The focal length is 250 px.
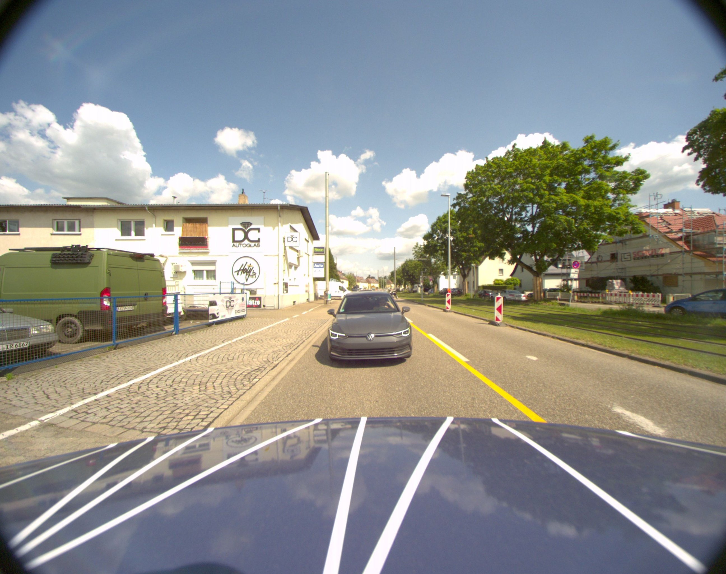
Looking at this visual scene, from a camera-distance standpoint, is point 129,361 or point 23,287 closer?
point 129,361

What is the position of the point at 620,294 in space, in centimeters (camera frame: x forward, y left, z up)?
(2291, -2304, -41)

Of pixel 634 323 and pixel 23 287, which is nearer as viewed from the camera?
pixel 23 287

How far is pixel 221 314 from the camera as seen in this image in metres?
10.4

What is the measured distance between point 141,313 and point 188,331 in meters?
1.37

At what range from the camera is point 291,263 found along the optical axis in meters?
19.9

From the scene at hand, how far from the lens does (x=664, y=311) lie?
521 inches

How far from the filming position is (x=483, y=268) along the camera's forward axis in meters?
59.7

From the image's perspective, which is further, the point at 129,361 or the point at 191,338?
the point at 191,338

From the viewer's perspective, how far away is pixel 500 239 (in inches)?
939

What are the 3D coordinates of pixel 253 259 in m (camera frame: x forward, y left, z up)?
(17.84, 7.74, 2.13)

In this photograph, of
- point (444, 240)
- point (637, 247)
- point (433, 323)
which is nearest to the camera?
point (433, 323)

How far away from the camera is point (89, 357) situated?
546cm

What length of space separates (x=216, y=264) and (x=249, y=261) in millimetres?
2394

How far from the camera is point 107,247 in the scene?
706 inches

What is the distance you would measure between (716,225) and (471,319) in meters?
29.2

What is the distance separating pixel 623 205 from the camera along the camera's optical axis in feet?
62.6

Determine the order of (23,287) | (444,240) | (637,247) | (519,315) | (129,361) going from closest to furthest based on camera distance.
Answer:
(129,361), (23,287), (519,315), (637,247), (444,240)

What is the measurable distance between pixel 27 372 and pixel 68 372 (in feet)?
2.02

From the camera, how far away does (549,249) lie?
76.8 feet

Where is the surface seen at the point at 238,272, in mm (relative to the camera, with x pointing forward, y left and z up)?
(17814, 8785, 1213)

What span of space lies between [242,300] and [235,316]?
3.01 feet

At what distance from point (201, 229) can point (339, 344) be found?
1734 centimetres
